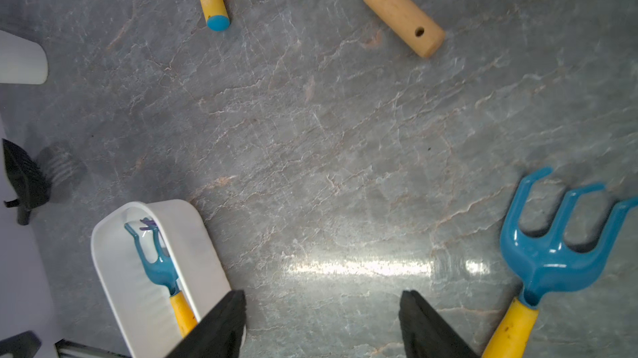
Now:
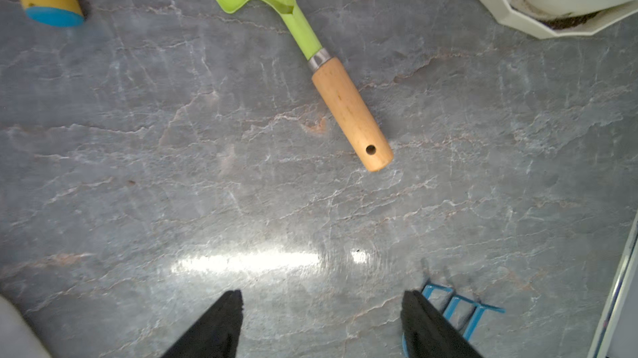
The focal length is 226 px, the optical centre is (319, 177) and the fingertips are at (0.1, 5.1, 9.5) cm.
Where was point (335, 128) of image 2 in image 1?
[389, 36]
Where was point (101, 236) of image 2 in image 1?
[240, 162]
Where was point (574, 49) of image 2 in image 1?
out of view
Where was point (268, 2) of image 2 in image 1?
out of view
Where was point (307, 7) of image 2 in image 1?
out of view
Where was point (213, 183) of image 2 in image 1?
[302, 109]
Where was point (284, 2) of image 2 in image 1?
out of view
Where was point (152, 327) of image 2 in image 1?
[270, 232]
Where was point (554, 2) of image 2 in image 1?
out of view
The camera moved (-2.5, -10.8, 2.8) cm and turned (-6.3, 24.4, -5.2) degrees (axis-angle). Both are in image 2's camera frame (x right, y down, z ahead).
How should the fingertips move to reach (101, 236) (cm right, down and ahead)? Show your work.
In image 1: (240, 162)
Lens distortion: small
Corrected for the turn = (240, 162) rotated by (6.3, -24.4, 5.2) degrees = (104, 113)
Disparity in y = 113 − 236 = -123 px
Pixels from centre = 113 − 177 = -64 px
Depth = (focal length × move down − pixels from centre × move ahead) ÷ disparity = (226 × (-10.8) − (-64) × 2.8) ÷ (-123) = (-2440.8 − (-179.2)) ÷ (-123) = -2261.6 ÷ (-123) = 18.4 cm
Right of the camera ≈ -17.9 cm
Down from the camera ≈ 4.5 cm
Offset = (right, down, depth) − fingertips = (-17.9, 4.5, 18.4) − (0.1, 5.1, 9.5) = (-18.0, -0.6, 8.9) cm
Is that point where the fingertips would close? no
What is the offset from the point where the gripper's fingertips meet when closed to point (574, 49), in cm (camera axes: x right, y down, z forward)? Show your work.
In image 1: out of view, so can't triangulate
Depth by eye ≈ 17.6 cm
Right of the camera ≈ 19.9 cm
Down from the camera ≈ -9.4 cm
Offset = (right, down, depth) − fingertips = (19.9, -9.4, 17.6) − (0.1, 5.1, 9.5) = (19.8, -14.5, 8.1) cm
Is that point where the fingertips would close? no
